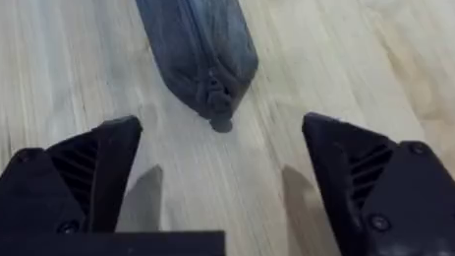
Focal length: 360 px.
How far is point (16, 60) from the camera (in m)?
0.312
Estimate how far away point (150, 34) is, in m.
0.301
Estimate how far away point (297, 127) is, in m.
0.305
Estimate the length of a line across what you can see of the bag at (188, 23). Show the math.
Physical size ≈ 7.8 cm
Edges: (148, 37), (239, 7)
Apparent size = √((239 - 148)² + (37 - 7)²) = 96 px
